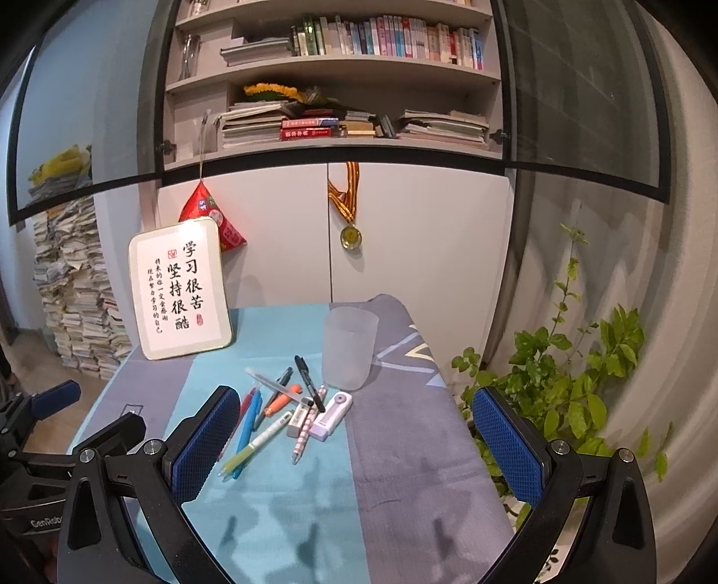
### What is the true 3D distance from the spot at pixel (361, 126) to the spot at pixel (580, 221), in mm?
637

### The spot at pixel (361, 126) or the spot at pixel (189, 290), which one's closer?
spot at pixel (189, 290)

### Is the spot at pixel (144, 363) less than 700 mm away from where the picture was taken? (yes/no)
Yes

